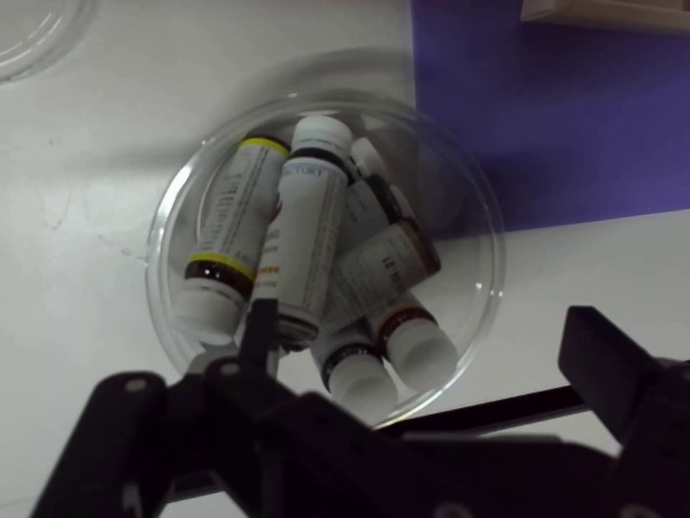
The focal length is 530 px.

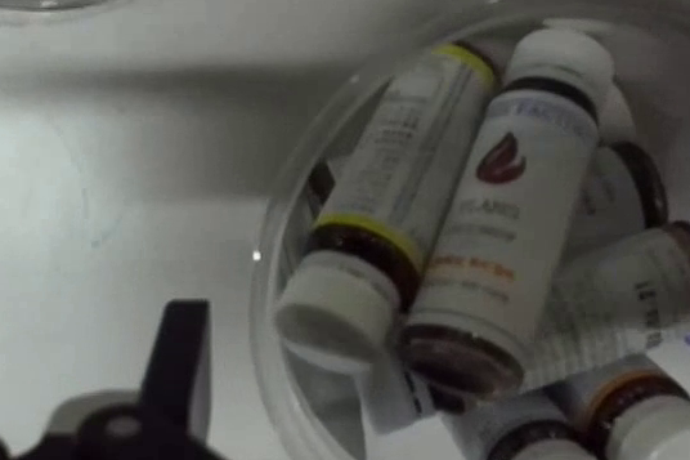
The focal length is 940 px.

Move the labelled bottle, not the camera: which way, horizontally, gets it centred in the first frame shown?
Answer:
Right
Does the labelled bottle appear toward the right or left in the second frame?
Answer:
Right
